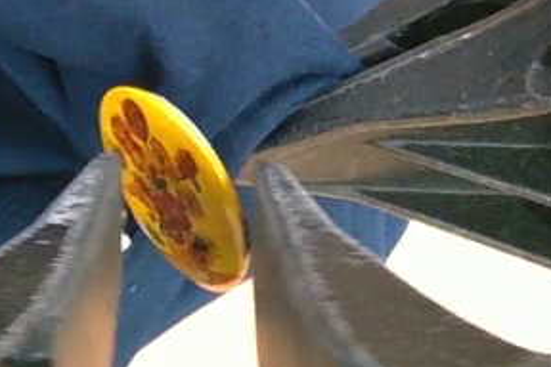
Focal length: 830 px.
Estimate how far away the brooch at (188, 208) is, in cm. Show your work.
Physical size ≈ 4.2 cm
Edges: (115, 86), (235, 286)
Size in the image = √((235 - 115)² + (286 - 86)²) = 233 px
Depth = focal length · physical size / size in the image = 830 · 4.2 / 233 = 15.0 cm
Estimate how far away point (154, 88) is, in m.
0.164
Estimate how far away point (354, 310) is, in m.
0.082
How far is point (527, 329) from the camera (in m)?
0.315
